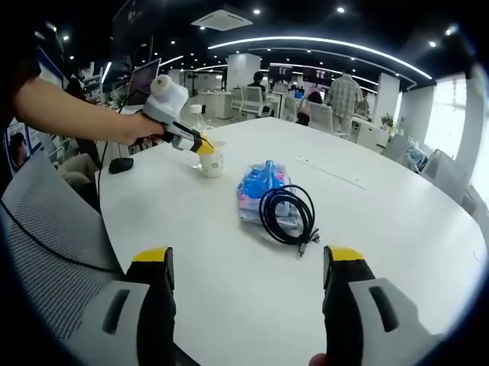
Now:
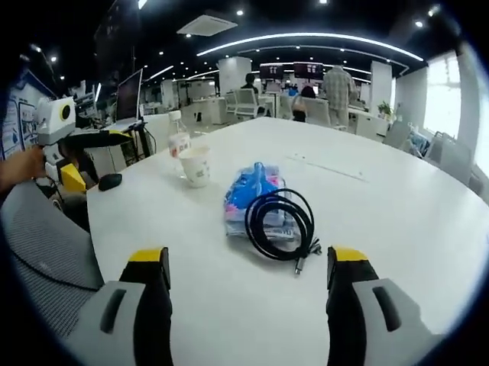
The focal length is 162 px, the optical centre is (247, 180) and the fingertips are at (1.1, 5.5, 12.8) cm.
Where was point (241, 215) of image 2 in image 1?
[253, 204]
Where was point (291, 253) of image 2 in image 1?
[295, 239]
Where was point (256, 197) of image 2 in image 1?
[268, 189]
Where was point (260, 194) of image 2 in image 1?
[272, 188]
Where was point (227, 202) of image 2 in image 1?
[239, 192]
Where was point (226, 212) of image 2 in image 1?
[240, 201]
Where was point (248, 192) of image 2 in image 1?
[259, 185]
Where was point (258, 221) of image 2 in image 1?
[271, 210]
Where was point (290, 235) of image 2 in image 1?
[295, 224]
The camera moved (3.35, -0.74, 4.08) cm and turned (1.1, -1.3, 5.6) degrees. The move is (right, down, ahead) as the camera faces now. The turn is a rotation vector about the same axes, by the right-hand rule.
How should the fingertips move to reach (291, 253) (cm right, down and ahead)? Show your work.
In image 1: (295, 239)
Lens distortion: too large to triangulate
Depth by eye ≈ 19.9 cm
Right of the camera ≈ 6.0 cm
Down from the camera ≈ 10.1 cm
From the fingertips = (right, down, depth) − fingertips = (6.0, 10.1, 19.9) − (1.1, 5.5, 12.8) = (4.9, 4.6, 7.1) cm
Would closing now pinch that exact spot? no
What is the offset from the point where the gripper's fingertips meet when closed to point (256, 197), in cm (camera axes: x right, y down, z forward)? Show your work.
In image 1: (268, 189)
Lens distortion: small
With the camera's turn undone = (268, 189) rotated by (-1.1, 1.3, -5.6) degrees = (273, 190)
Disparity in x = 273 − 256 = 17 px
Pixels from centre = 273 − 247 = 26 px
Depth = (focal length × move right − pixels from centre × move ahead) ÷ disparity = (162 × 3.35 − 26 × 4.08) ÷ 17 = (542.7 − 106.08) ÷ 17 = 436.62 ÷ 17 = 25.7 cm
Right of the camera = (x − centre x) × depth ÷ focal length = (256 − 247) × 25.7 ÷ 162 = 1.4 cm
Down from the camera = (y − centre y) × depth ÷ focal length = (197 − 180) × 25.7 ÷ 162 = 2.7 cm
From the fingertips = (right, down, depth) − fingertips = (1.4, 2.7, 25.7) − (1.1, 5.5, 12.8) = (0.3, -2.8, 12.9) cm
Would closing now pinch that exact spot? no
